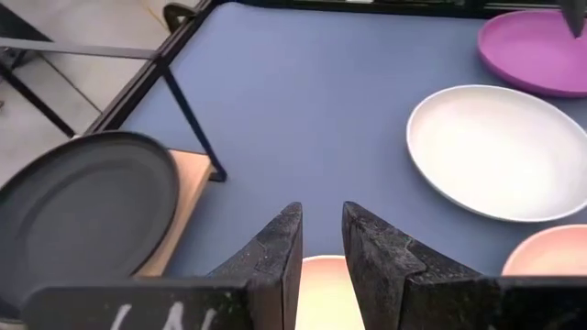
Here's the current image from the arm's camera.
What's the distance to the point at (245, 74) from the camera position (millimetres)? ~484 millimetres
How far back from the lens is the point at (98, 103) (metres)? ~1.836 metres
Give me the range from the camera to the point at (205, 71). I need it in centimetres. ~50.0 centimetres
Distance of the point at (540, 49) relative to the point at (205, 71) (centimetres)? ~53.3 centimetres
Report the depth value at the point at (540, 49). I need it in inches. ~17.9 inches
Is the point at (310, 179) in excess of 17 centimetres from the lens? yes
